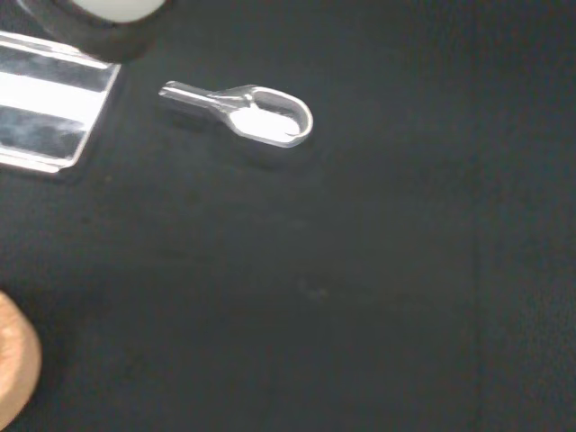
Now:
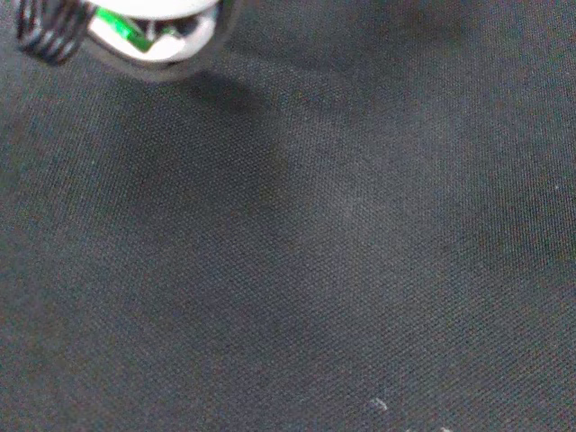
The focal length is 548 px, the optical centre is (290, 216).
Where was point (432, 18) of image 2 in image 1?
[339, 151]
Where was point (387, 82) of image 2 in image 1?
[319, 176]
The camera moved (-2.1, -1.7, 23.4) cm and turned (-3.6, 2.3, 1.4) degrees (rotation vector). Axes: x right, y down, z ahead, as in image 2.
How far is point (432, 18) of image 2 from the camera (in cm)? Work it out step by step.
Match in image 1: (339, 151)
Lens distortion: small
Corrected for the turn = (339, 151) rotated by (3.6, -2.3, -1.4) degrees = (315, 115)
Disparity in x = 315 - 432 = -117 px
Pixels from centre = 315 - 290 = 25 px
Depth = (focal length * move right - pixels from centre * move ahead) / disparity = (548 * (-2.1) - 25 * 23.4) / (-117) = (-1150.8 - 585) / (-117) = -1735.8 / (-117) = 14.8 cm
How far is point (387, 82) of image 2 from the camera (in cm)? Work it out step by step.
Match in image 1: (319, 176)
Lens distortion: small
Corrected for the turn = (319, 176) rotated by (3.6, -2.3, -1.4) degrees = (296, 141)
Disparity in x = 296 - 387 = -91 px
Pixels from centre = 296 - 290 = 6 px
Depth = (focal length * move right - pixels from centre * move ahead) / disparity = (548 * (-2.1) - 6 * 23.4) / (-91) = (-1150.8 - 140.4) / (-91) = -1291.2 / (-91) = 14.2 cm
